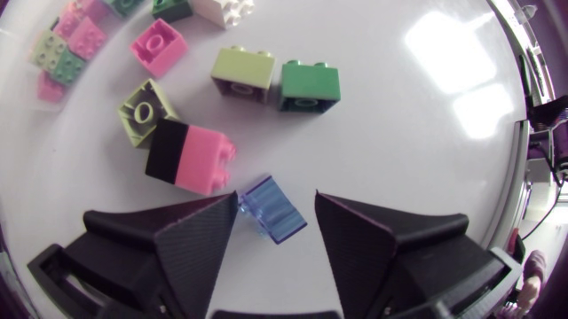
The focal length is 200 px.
Am I right that the blue brick located at (272, 209) is wider than 0.039 m?
[A] No
[B] Yes
[A] No

Say the depth of the blue brick located at (272, 209).
[A] 0.09 m
[B] 0.16 m
[A] 0.09 m

Find the distance between the pink brick located at (158, 46) and the camera.
[A] 0.17 m
[B] 0.07 m
[C] 0.11 m
[D] 0.25 m
[C] 0.11 m

distance from camera to the pink-and-black brick located at (188, 157)?
[A] 0.06 m
[B] 0.09 m
[C] 0.14 m
[B] 0.09 m

